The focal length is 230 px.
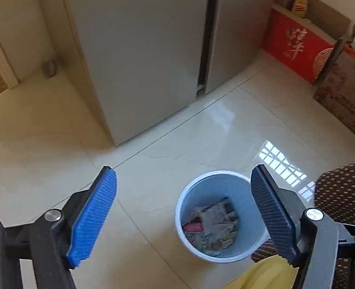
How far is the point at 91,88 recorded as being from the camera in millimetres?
655

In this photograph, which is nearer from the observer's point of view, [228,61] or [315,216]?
[315,216]

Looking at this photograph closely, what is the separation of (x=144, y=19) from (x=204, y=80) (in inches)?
20.15

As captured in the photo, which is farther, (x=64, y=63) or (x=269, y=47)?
(x=269, y=47)

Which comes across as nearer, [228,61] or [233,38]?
[233,38]

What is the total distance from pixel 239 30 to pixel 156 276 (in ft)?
3.324

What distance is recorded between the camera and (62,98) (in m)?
1.056

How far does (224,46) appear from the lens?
0.897m

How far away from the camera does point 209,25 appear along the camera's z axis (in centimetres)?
77.7

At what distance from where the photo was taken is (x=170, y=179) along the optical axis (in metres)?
0.890

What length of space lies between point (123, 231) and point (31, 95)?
2.827ft

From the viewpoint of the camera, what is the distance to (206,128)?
3.323 feet

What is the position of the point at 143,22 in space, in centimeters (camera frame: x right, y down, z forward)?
(-9.4, -32.5, 55.8)

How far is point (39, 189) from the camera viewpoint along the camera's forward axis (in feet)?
2.708

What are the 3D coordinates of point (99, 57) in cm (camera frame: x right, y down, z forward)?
(-20.9, -22.5, 55.5)

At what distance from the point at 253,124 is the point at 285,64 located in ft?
1.771

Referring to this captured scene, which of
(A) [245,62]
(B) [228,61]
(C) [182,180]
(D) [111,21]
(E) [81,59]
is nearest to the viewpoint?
(D) [111,21]

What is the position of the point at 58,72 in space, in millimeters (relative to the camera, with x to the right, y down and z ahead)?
(-686, -385, 1149)

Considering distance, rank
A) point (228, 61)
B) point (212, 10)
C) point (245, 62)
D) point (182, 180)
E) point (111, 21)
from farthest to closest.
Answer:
point (245, 62)
point (228, 61)
point (182, 180)
point (212, 10)
point (111, 21)

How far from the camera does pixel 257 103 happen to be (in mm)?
1100

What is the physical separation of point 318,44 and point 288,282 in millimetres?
1160

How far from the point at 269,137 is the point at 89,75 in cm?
80.1

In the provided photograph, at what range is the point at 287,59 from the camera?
3.960ft
